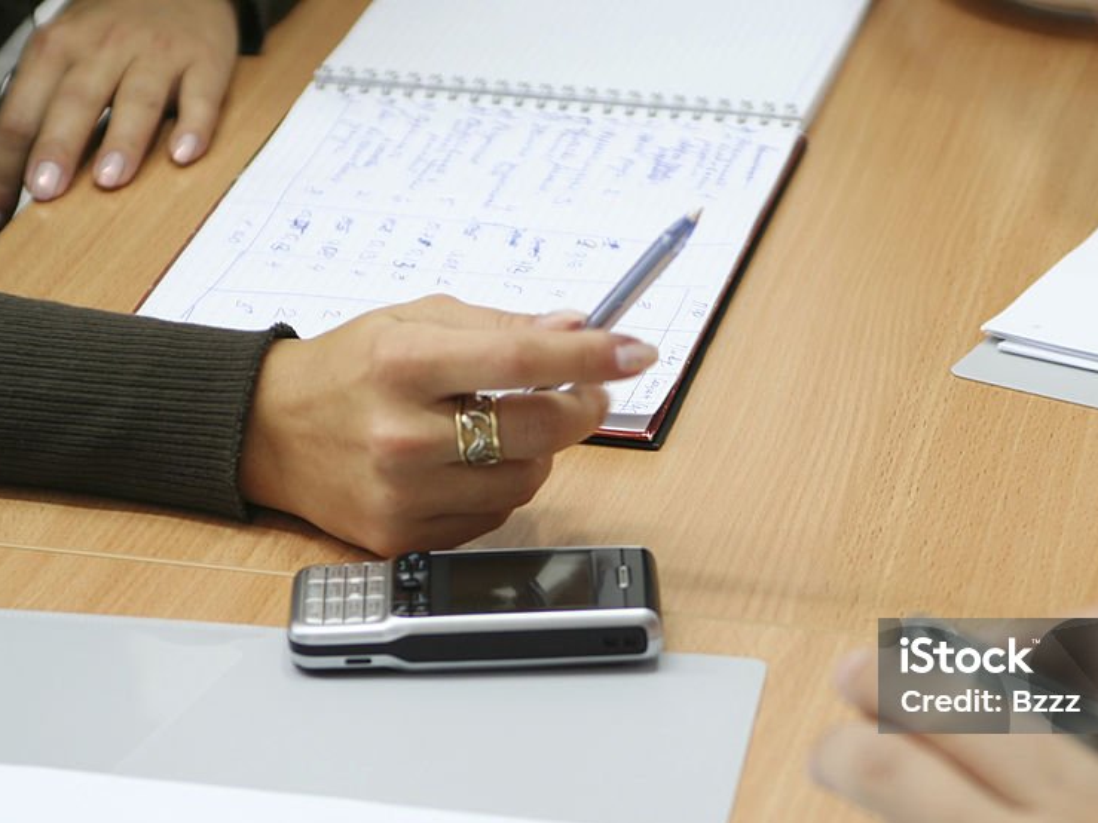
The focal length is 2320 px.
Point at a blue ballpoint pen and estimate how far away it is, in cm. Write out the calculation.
Location: (639, 278)
Edge pixels: (541, 389), (700, 208)
Apparent size = √((700 − 541)² + (389 − 208)²) = 241 px
True size ≈ 6.9 cm
Distance from the camera = focal length × true size ÷ apparent size = 2320 × 6.9 ÷ 241 = 66.4 cm
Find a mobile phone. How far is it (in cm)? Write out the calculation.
Location: (479, 611)
Edge pixels: (293, 620), (658, 600)
Apparent size = √((658 − 293)² + (620 − 600)²) = 366 px
True size ≈ 10.2 cm
Distance from the camera = focal length × true size ÷ apparent size = 2320 × 10.2 ÷ 366 = 64.7 cm
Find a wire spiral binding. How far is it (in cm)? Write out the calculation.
Location: (554, 98)
Edge pixels: (312, 79), (797, 116)
Apparent size = √((797 − 312)² + (116 − 79)²) = 486 px
True size ≈ 19.1 cm
Distance from the camera = focal length × true size ÷ apparent size = 2320 × 19.1 ÷ 486 = 91.2 cm
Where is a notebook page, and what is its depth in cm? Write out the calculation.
Location: (482, 220)
Edge pixels: (189, 244), (765, 207)
Apparent size = √((765 − 189)² + (244 − 207)²) = 577 px
True size ≈ 20.9 cm
Distance from the camera = focal length × true size ÷ apparent size = 2320 × 20.9 ÷ 577 = 84.0 cm
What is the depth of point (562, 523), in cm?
70.7
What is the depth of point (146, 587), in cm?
69.0
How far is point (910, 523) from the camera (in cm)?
69.7
